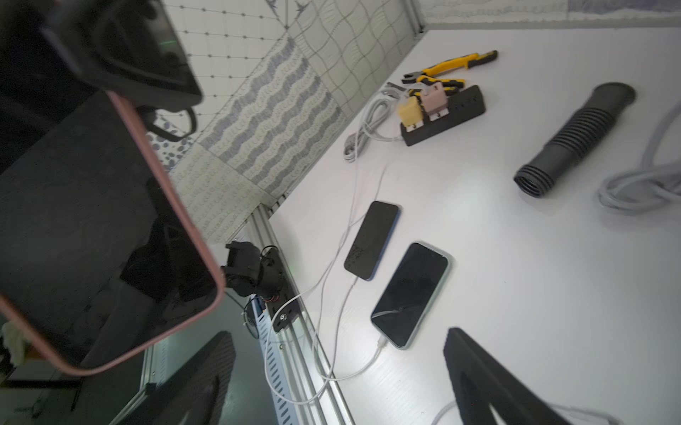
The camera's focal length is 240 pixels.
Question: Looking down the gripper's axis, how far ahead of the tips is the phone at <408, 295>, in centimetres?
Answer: 21.8

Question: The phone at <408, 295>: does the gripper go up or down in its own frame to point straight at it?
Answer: down

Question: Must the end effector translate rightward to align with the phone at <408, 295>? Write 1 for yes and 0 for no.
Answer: 1

